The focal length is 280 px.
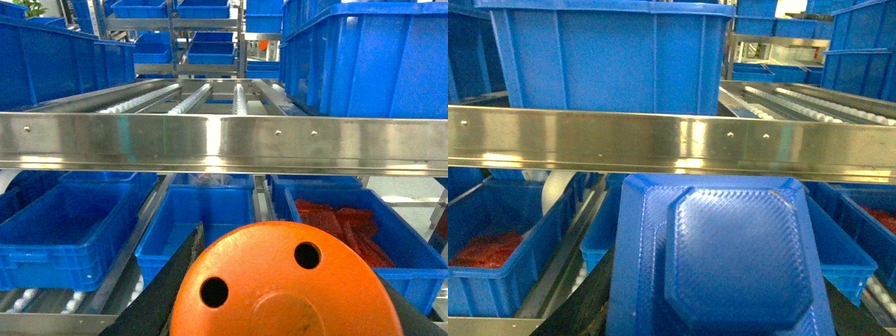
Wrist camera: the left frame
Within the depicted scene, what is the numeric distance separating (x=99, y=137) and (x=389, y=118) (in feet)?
1.521

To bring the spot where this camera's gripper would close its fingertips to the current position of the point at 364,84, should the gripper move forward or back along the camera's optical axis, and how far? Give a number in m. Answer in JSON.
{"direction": "forward", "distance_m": 0.321}

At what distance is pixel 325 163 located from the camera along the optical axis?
468 mm

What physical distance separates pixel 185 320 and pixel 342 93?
17.16 inches

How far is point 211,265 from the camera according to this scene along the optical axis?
7.3cm

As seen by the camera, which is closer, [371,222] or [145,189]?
[371,222]

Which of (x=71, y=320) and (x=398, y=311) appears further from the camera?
(x=71, y=320)

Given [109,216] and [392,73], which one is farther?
[109,216]

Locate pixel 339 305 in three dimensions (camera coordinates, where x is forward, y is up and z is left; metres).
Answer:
(0.072, -0.034, -0.028)

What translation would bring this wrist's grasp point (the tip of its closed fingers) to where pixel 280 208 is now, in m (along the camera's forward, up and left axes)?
(1.048, -0.115, -0.200)

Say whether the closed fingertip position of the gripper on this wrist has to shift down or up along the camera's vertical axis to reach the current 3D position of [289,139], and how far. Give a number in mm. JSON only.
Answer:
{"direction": "up", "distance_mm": 80}

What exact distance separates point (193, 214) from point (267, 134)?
74.7cm

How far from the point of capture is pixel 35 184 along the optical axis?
1212 millimetres

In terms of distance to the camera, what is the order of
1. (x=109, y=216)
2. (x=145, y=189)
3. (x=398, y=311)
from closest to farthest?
(x=398, y=311) < (x=109, y=216) < (x=145, y=189)

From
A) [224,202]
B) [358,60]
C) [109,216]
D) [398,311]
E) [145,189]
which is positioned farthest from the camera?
[145,189]

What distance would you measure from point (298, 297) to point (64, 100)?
682 mm

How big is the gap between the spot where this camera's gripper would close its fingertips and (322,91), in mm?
413

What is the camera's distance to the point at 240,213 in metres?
1.121

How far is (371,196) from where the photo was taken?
1073mm

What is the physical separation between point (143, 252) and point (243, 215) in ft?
1.519

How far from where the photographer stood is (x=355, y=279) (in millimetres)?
75

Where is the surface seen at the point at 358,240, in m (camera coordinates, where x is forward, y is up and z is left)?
(0.954, -0.224, -0.441)

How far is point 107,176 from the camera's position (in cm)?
122.0

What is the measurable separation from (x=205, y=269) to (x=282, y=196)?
1.065 m

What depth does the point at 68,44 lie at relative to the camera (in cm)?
71.5

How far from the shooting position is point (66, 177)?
1.188 m

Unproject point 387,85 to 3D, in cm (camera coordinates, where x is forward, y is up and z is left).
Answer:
(42.1, 13.4, -23.8)
